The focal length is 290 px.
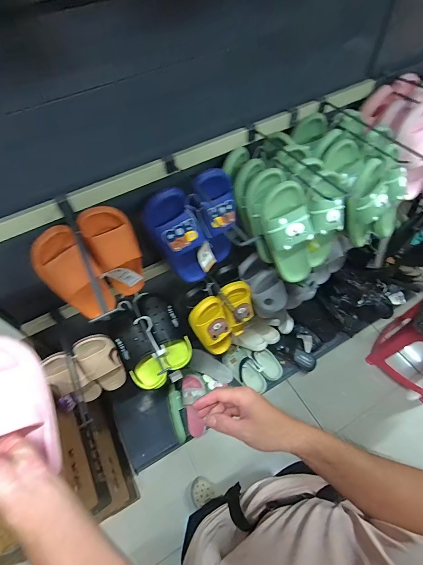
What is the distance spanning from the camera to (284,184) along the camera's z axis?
0.675m

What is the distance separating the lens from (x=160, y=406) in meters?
1.468

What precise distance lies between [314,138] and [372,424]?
5.639 ft

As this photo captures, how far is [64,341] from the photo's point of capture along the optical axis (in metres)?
0.863

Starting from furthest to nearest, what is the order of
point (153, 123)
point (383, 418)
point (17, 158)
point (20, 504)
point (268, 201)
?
point (383, 418), point (153, 123), point (17, 158), point (268, 201), point (20, 504)

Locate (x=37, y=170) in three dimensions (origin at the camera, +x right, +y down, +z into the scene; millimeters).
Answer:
(-571, -367, 965)

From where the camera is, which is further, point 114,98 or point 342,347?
point 342,347

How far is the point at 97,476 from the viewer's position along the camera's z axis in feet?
3.313

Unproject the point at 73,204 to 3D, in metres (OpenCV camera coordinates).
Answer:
(-0.313, -0.177, 0.664)

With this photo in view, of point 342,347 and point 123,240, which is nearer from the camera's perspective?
point 123,240

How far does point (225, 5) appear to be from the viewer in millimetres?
801

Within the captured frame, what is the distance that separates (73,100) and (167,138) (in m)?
0.316

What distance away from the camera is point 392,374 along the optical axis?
5.352 ft

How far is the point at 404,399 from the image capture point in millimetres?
1654

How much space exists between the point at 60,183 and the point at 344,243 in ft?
3.372

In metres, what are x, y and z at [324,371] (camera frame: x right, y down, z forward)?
(0.731, 0.577, 1.899)

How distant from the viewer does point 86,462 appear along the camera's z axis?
97.0cm

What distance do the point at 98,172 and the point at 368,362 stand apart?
1.725 m

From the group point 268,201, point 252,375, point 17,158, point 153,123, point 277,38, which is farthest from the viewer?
point 252,375

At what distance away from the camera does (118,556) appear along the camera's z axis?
0.370 meters

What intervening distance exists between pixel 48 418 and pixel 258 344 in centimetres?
114.6

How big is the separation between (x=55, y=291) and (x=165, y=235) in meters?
0.274

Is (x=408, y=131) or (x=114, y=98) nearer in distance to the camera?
(x=408, y=131)
